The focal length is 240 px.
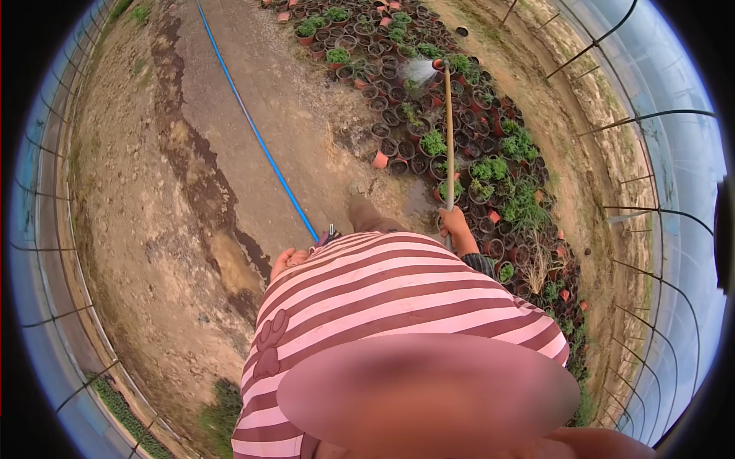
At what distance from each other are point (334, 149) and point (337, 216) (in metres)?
0.424

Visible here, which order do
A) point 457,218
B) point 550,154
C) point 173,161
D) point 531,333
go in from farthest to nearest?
point 550,154 > point 173,161 > point 457,218 > point 531,333

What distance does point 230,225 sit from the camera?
1373 mm

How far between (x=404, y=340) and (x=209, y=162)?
1.771 m

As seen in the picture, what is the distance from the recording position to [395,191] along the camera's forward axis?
58.52 inches

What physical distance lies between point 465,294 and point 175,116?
90.04 inches

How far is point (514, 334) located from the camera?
0.175 meters

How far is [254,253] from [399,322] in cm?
144.8

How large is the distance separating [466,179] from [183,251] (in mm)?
2108

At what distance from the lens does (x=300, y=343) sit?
193mm

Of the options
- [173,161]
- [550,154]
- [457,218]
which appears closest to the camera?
[457,218]

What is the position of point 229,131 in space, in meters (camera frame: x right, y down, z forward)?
(-1.011, -0.742, 1.336)

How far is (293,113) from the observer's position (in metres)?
1.361

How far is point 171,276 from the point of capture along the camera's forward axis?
1395 millimetres

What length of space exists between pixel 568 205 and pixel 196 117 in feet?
10.998

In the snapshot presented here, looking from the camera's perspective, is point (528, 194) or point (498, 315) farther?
point (528, 194)

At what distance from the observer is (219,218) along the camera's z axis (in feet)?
4.473

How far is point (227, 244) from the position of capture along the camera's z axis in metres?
1.368

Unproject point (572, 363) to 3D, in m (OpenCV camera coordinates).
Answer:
(2.357, 1.497, 1.686)

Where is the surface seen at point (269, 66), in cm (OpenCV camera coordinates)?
(-76.5, -126.3, 129.9)

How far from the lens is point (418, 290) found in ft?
0.729

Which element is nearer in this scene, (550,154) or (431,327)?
(431,327)

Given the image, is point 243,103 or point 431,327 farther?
point 243,103
